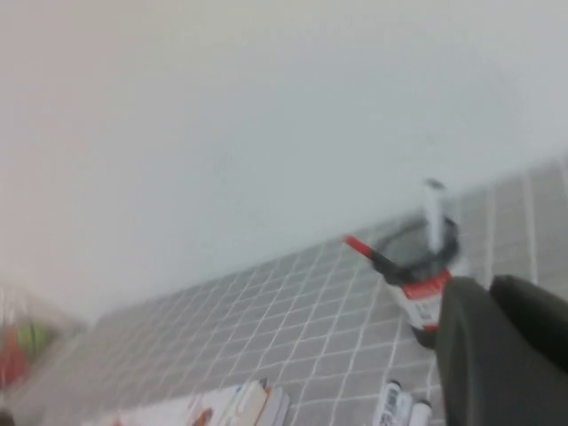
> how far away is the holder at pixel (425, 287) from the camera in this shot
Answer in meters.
0.512 m
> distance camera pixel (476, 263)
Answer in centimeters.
64.0 cm
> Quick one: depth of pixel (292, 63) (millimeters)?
790 mm
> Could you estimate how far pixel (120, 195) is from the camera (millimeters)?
1059 mm
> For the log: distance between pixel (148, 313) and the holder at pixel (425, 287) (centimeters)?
74.4 cm
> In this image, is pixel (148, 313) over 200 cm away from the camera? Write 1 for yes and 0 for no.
0
